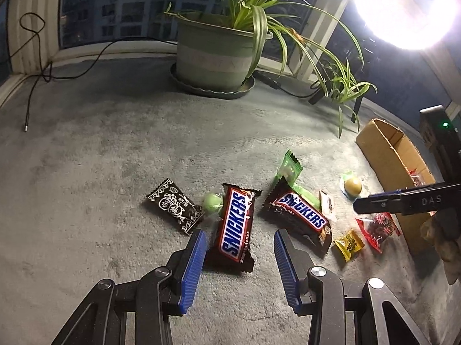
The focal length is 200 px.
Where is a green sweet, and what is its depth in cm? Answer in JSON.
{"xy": [212, 202], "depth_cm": 16.5}
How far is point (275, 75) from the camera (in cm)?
41.0
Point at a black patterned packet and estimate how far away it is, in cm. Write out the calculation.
Position in the image: (174, 206)
Edge pixels: (169, 214), (186, 195)
Span in pixels = sqrt((186 - 169)^2 + (214 - 195)^2) = 25 px
Physical span: about 2.2 cm
Distance = focal length * physical span / span in pixels = 200 * 2.2 / 25 = 17.6 cm
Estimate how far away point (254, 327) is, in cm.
12.7
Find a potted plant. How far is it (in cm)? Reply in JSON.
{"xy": [215, 52], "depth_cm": 22.6}
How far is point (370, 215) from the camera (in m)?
0.230
